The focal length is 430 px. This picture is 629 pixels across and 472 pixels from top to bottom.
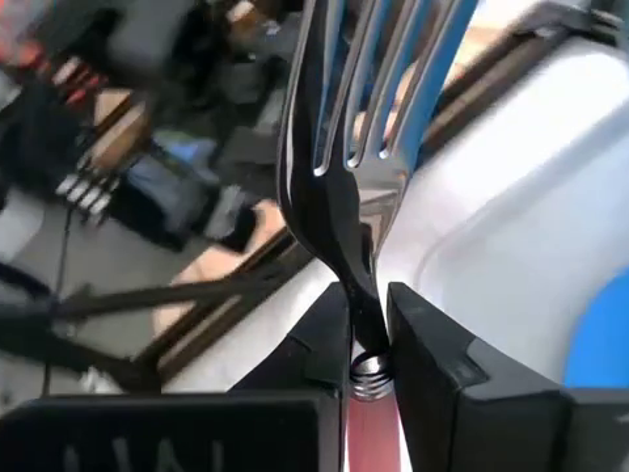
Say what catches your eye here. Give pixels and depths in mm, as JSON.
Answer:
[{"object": "fork", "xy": [359, 118], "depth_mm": 83}]

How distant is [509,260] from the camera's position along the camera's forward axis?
0.41m

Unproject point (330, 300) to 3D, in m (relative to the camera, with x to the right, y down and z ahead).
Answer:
(0.004, 0.014, 0.094)

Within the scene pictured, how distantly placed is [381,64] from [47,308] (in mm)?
557

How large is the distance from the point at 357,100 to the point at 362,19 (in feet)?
0.05

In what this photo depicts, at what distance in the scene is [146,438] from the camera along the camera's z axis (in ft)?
0.12

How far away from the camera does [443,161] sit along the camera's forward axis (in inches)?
20.34

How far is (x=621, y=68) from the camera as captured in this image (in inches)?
17.15

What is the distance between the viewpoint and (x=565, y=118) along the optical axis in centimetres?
44.5

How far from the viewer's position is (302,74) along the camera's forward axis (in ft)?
0.25

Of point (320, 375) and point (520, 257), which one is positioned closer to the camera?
point (320, 375)

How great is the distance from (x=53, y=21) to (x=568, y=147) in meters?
0.45

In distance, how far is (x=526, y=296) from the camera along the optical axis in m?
0.38

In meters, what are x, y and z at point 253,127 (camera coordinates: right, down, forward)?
(-0.034, -0.062, 0.245)

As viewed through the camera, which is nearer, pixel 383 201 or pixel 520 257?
pixel 383 201

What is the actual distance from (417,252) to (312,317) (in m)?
0.39

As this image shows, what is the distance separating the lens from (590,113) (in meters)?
0.43

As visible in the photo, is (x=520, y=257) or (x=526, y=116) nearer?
(x=520, y=257)
